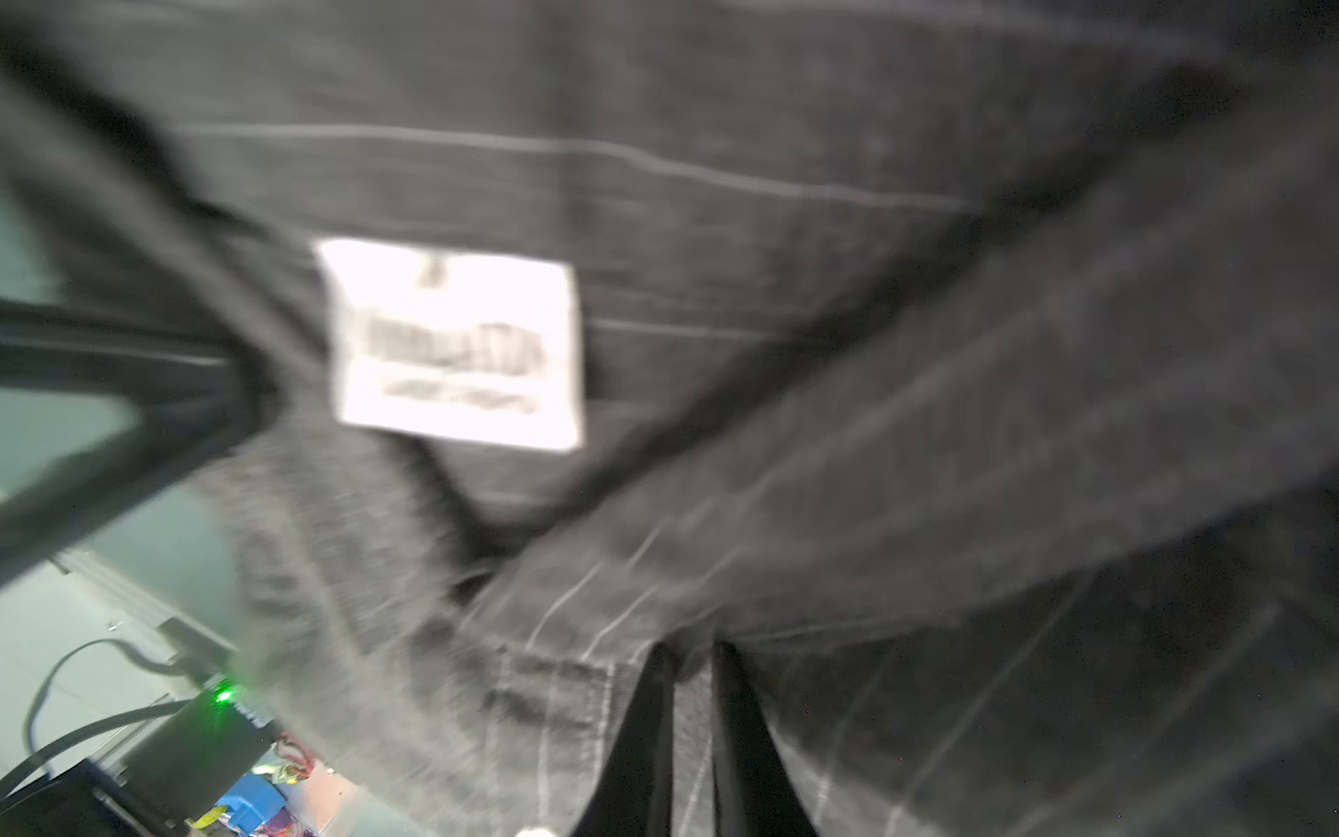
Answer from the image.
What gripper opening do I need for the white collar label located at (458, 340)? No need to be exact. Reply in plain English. The width across the white collar label located at (458, 340) works out to 34 mm.
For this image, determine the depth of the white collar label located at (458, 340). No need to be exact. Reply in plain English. The camera depth at the white collar label located at (458, 340) is 60 mm.
